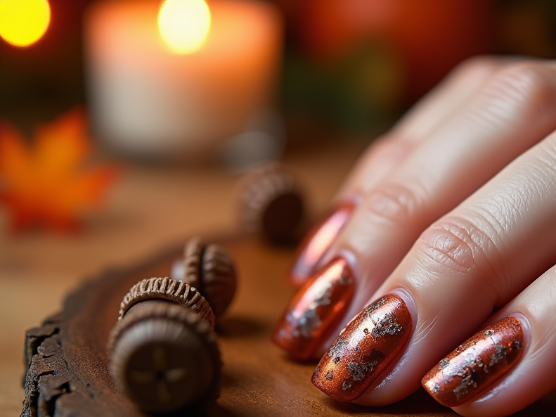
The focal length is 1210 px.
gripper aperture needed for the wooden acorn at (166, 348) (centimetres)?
1.7 cm
